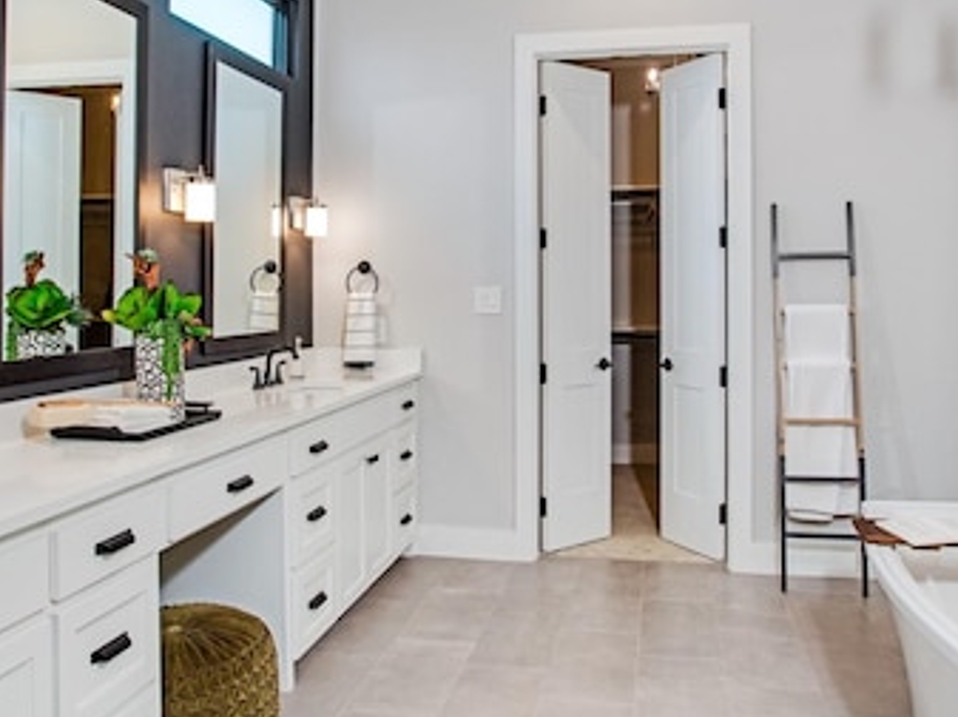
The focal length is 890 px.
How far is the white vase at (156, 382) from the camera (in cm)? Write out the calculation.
Endpoints: (138, 336), (181, 416)
Real span ≈ 27.3 cm
Apparent span = √((181 − 138)² + (416 − 336)²) = 91 px
Depth = focal length × real span ÷ apparent span = 890 × 27.3 ÷ 91 = 267.0 cm
